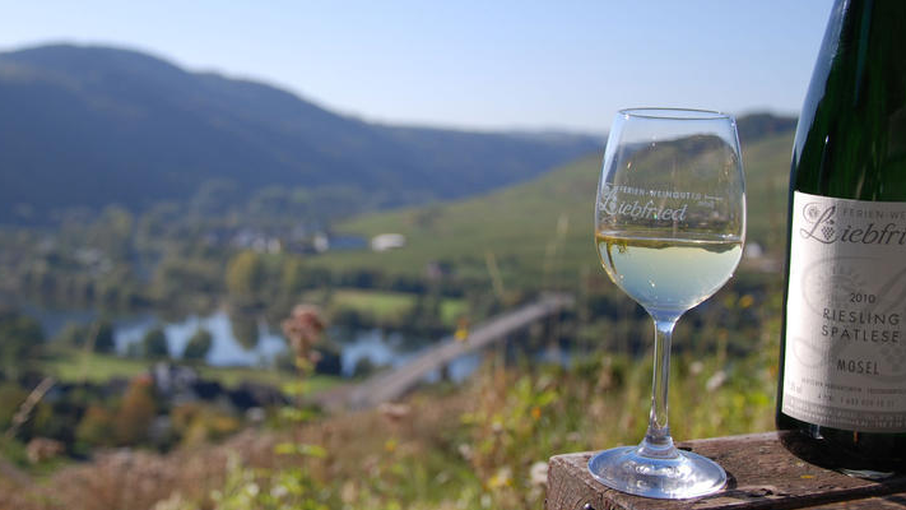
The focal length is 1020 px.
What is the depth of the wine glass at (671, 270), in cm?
50.1
